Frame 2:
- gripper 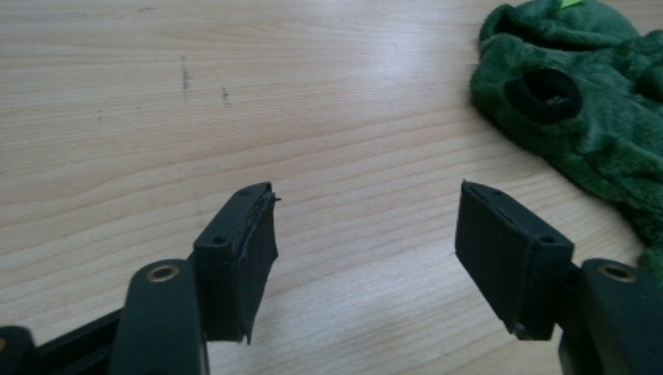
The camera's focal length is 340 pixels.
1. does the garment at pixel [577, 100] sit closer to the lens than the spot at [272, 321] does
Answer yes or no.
No
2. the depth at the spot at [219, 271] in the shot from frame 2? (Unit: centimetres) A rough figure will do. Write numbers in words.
Seven centimetres
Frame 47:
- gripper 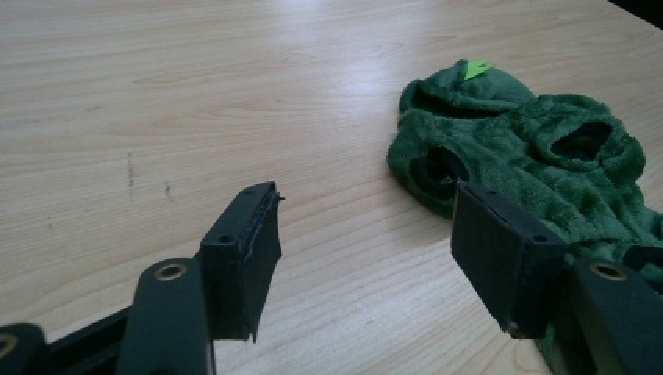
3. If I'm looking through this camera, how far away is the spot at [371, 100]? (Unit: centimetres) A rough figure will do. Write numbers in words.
Twenty-nine centimetres
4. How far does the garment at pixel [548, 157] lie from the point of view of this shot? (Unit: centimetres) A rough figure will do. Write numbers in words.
Twenty-three centimetres
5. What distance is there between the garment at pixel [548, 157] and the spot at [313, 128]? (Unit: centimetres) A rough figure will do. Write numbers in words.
Sixteen centimetres
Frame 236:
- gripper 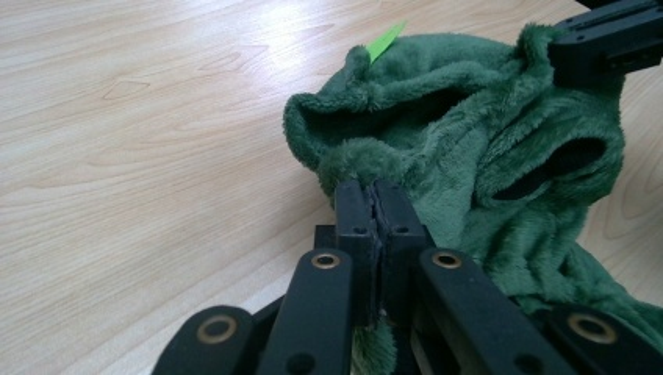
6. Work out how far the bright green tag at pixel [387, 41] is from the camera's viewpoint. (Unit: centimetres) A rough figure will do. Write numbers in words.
Seventeen centimetres
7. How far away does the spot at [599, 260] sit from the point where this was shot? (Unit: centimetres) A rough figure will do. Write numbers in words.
Twenty-one centimetres
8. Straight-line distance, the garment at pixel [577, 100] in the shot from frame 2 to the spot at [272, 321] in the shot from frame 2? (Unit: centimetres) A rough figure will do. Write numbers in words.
Seventeen centimetres
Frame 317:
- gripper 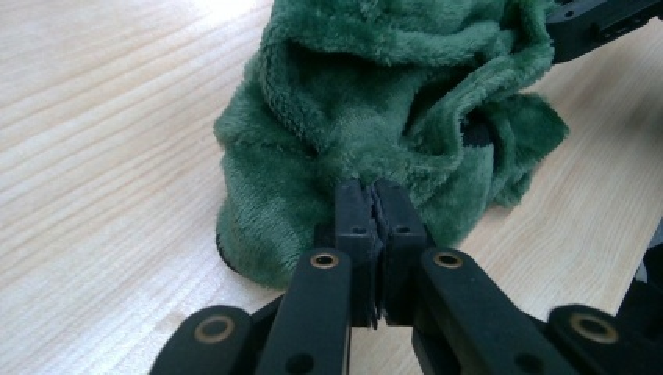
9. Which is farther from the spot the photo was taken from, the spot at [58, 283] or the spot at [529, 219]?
The spot at [529, 219]
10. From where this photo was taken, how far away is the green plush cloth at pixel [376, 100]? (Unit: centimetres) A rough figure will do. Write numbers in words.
Thirteen centimetres
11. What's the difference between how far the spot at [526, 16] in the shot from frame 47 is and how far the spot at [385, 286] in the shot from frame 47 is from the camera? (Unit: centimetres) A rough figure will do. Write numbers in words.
Twenty-four centimetres
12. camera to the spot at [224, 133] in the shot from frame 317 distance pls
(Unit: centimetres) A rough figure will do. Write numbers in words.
Twelve centimetres
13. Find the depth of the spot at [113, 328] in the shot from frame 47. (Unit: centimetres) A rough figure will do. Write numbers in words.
Six centimetres
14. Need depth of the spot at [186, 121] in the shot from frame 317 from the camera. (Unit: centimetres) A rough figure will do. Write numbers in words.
Sixteen centimetres
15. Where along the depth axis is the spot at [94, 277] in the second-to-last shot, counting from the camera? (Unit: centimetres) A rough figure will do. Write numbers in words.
Seventeen centimetres
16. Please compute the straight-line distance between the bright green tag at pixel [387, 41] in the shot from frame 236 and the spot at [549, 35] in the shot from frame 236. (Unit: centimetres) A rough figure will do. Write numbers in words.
Seven centimetres
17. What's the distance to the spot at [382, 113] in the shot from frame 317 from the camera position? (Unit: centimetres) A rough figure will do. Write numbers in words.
Thirteen centimetres
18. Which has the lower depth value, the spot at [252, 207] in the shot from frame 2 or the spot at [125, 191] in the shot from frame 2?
The spot at [252, 207] in the shot from frame 2
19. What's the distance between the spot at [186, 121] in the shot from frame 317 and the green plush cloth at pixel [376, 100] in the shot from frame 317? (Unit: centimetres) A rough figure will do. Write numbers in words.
Nine centimetres
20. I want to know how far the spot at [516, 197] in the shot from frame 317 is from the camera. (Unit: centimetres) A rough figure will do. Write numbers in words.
Seventeen centimetres
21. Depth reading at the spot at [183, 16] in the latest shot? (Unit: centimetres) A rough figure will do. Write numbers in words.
Nineteen centimetres
